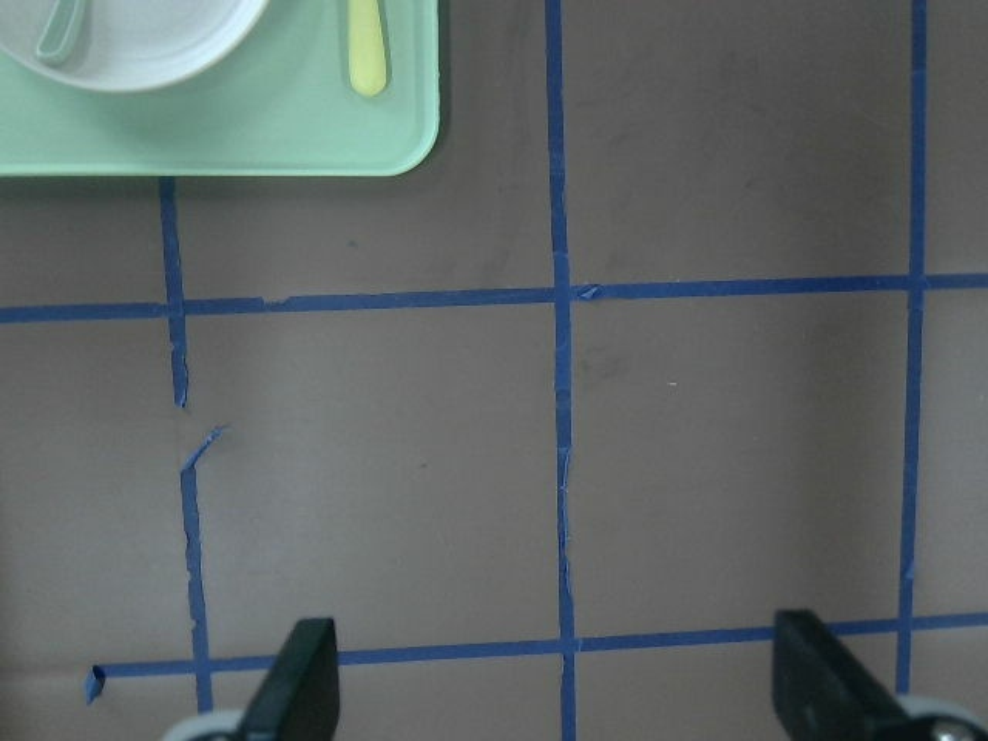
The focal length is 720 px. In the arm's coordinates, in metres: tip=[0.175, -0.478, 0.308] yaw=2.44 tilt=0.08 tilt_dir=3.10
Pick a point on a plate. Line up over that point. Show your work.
Plate: at (135, 45)
Spot straight below the gripper: (491, 434)
Gap right in the picture ≈ -0.211 m
Gap up in the picture ≈ 0.243 m
Picture right, in the arm's axes = (cos(yaw), sin(yaw)) = (cos(2.44), sin(2.44)) = (-0.764, 0.645)
Picture up, in the arm's axes = (-sin(yaw), cos(yaw)) = (-0.645, -0.764)
Move = gap right × picture right + gap up × picture up = -0.211 × (-0.764, 0.645) + 0.243 × (-0.645, -0.764) = (0.004, -0.322) m
Target = tip + move = (0.175, -0.478) + (0.004, -0.322) = (0.179, -0.800) m
Distance to move = √(0.004² + (-0.322)²) = 0.322 m
Already lined up (within 0.02 m)? 0.322 ≥ 0.02, so no
